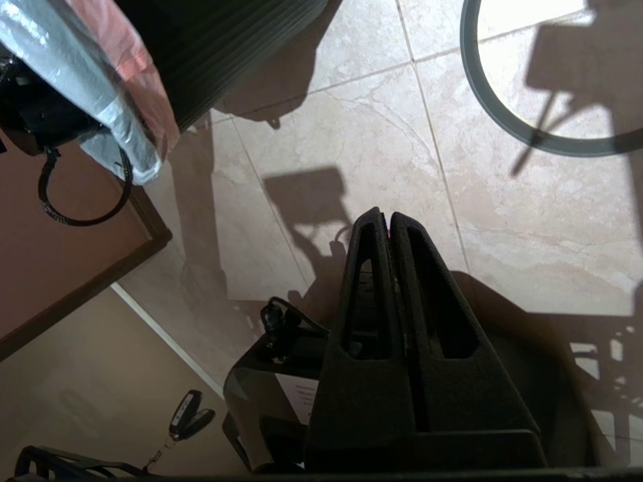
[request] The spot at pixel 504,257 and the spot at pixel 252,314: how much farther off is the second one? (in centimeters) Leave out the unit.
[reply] 37.6
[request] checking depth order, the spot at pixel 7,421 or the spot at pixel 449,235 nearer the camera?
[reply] spot at pixel 449,235
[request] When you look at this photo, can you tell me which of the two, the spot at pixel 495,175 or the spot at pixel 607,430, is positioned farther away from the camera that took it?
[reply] spot at pixel 607,430
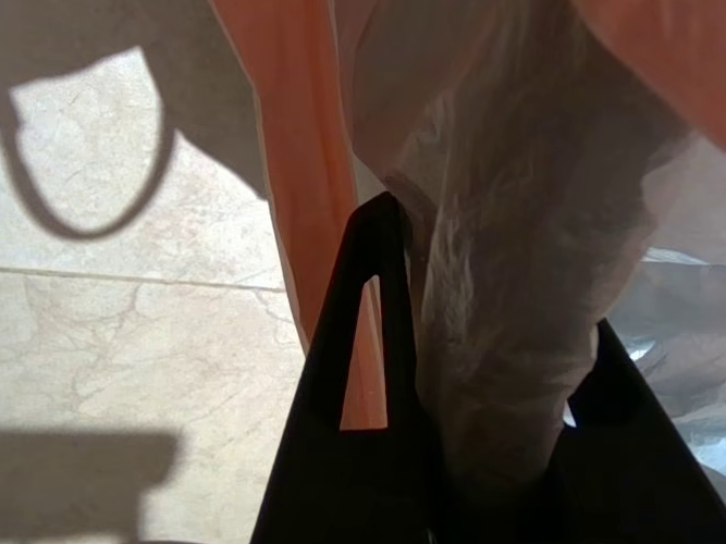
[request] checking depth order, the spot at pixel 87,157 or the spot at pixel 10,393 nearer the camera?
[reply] spot at pixel 87,157
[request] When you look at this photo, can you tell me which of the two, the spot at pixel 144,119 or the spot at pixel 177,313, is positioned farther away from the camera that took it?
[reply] spot at pixel 177,313
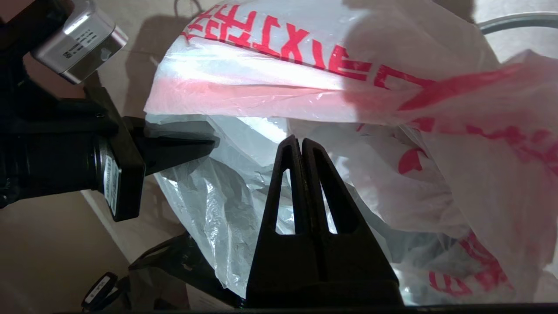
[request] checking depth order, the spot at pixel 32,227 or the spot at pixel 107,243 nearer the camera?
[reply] spot at pixel 32,227
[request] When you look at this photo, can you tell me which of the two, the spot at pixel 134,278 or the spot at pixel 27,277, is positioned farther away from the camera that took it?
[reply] spot at pixel 27,277
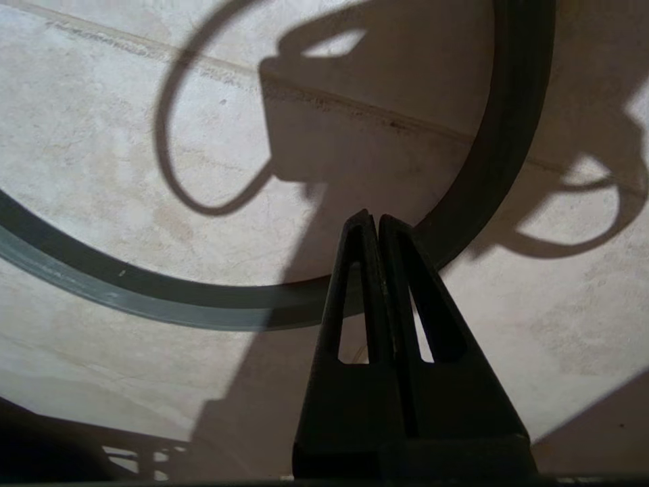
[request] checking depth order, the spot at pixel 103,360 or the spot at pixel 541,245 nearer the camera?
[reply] spot at pixel 541,245
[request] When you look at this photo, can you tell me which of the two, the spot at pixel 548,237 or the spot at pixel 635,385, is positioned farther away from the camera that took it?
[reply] spot at pixel 635,385
